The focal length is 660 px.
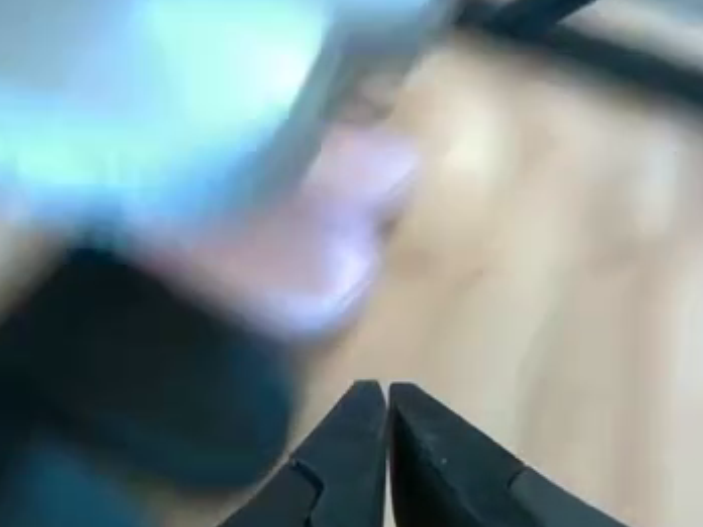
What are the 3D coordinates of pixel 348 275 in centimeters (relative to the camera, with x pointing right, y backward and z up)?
(-0.2, -33.0, -0.6)

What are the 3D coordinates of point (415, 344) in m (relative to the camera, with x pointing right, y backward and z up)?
(0.033, -0.338, -0.042)

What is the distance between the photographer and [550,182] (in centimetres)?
45.5

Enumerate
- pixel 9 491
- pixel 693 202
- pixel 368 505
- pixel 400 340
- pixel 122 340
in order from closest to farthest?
1. pixel 368 505
2. pixel 9 491
3. pixel 122 340
4. pixel 400 340
5. pixel 693 202

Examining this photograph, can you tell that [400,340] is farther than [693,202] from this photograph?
No

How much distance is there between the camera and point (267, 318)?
0.30m

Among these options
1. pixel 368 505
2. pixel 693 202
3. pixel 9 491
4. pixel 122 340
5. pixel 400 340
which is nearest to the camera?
pixel 368 505

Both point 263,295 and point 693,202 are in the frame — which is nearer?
point 263,295

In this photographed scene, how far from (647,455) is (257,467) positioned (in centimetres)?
19.3

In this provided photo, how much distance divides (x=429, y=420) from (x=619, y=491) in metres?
0.26

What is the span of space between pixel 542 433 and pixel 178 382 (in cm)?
17.4

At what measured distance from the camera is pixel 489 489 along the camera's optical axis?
0.222ft

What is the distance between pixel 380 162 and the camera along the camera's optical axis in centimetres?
39.5

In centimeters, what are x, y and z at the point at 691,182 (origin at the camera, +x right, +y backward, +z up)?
(24.7, -48.6, 5.8)

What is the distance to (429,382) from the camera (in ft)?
1.06

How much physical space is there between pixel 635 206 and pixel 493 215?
109mm

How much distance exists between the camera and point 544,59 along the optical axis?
1.865 feet

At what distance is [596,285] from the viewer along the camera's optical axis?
393 mm

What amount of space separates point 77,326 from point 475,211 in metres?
0.25

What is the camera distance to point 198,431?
257 mm

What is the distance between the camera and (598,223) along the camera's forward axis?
17.12 inches

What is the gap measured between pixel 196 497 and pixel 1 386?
0.309 ft
